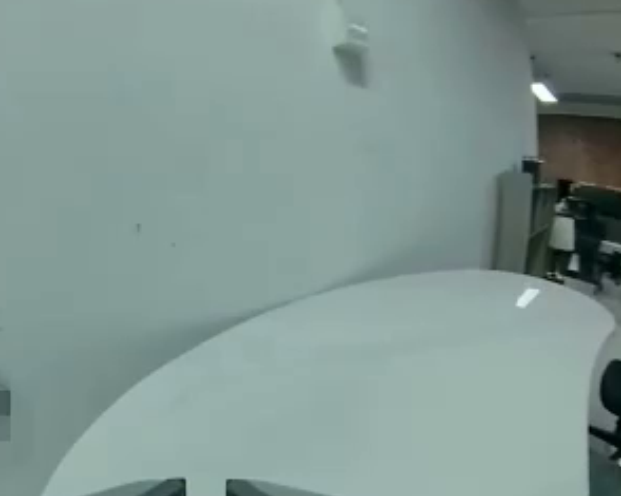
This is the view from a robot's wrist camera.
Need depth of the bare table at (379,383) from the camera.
Approximately 0.415 meters.
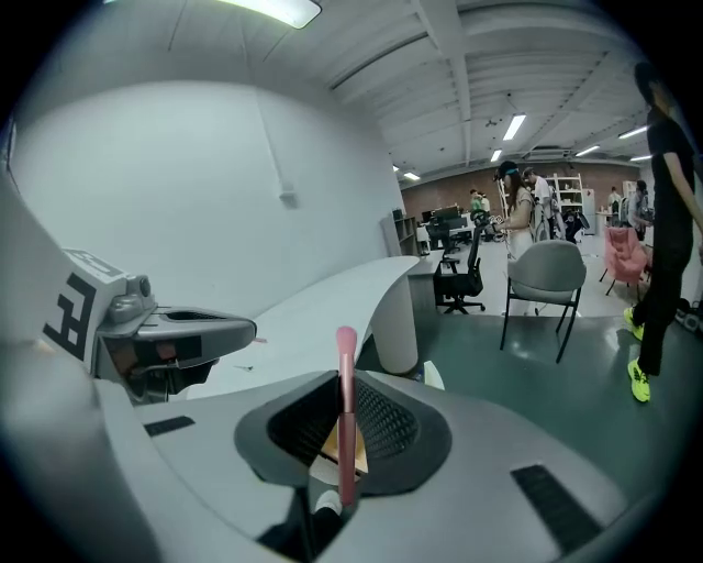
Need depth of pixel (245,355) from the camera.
Approximately 0.437 meters.
